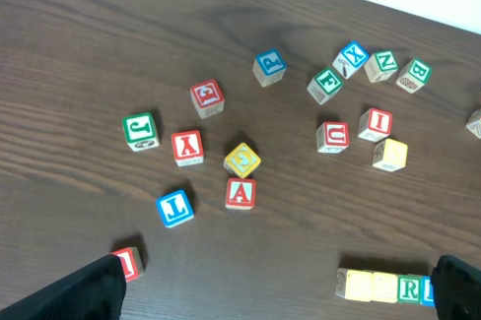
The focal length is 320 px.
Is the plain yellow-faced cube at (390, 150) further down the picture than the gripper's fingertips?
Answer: no
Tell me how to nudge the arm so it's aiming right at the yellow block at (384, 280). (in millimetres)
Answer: 121 mm right, 204 mm down
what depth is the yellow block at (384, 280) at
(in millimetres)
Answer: 355 mm
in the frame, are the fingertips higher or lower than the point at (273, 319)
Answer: higher
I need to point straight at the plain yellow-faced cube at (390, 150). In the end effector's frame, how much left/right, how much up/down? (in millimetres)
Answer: 141 mm right, 90 mm down
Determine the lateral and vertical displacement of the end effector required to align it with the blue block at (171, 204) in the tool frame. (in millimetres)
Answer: 107 mm left, 113 mm down
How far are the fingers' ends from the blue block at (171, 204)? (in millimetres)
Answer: 258 mm
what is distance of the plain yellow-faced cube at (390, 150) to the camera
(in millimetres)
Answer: 395 mm
